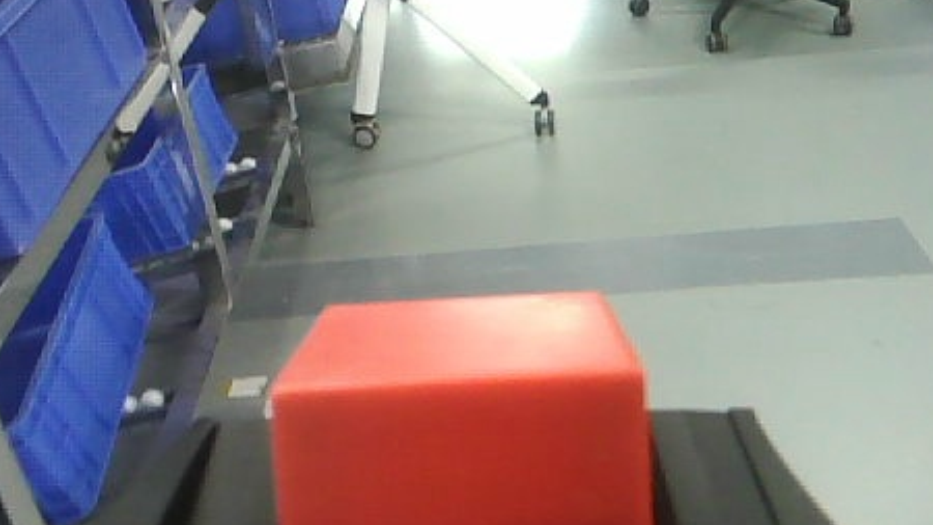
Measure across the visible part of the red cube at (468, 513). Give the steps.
Actual span ≈ 3.2 cm
Edge pixels: (279, 522), (650, 505)
Apparent span = sqrt((650 - 279)^2 + (522 - 505)^2) = 371 px
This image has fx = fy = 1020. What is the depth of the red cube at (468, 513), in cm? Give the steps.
Depth = focal length * actual span / apparent span = 1020 * 3.2 / 371 = 8.8 cm
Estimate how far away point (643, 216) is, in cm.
208.5
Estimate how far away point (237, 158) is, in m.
1.881
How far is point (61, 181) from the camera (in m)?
0.936
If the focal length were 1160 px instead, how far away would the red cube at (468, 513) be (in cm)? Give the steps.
Depth = focal length * actual span / apparent span = 1160 * 3.2 / 371 = 10.0 cm
